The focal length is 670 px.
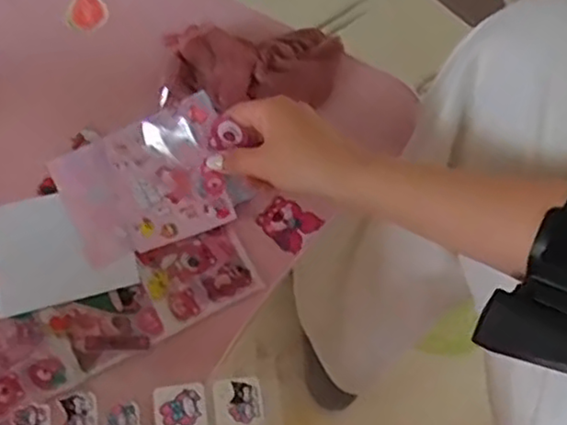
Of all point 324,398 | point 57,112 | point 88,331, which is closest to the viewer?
point 88,331

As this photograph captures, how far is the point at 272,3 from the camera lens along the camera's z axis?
3.124ft

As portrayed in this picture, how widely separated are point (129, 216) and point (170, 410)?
7.18 inches

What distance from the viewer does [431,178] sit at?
395 millimetres

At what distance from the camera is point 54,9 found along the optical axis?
59.7 centimetres

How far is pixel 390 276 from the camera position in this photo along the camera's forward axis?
570mm

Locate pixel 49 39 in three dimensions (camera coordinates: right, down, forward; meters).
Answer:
(-0.204, -0.151, 0.581)

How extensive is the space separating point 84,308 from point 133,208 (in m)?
0.086

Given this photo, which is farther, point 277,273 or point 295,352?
point 295,352

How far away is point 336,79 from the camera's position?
57.0 centimetres

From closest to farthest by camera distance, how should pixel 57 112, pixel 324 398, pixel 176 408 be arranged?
pixel 176 408
pixel 57 112
pixel 324 398

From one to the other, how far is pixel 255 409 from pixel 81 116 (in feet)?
0.944

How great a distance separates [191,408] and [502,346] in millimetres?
181

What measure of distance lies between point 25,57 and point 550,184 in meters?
0.434

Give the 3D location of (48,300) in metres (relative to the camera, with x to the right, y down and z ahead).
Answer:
(-0.174, 0.065, 0.493)

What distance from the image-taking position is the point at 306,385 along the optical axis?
0.731 metres

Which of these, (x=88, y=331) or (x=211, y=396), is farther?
(x=88, y=331)

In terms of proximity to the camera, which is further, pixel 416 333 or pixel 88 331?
pixel 416 333

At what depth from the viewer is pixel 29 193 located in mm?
523

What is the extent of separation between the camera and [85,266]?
0.507 m

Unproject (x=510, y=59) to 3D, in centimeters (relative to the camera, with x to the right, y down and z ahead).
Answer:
(14.8, -10.0, 44.0)

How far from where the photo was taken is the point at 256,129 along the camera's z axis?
0.480 m
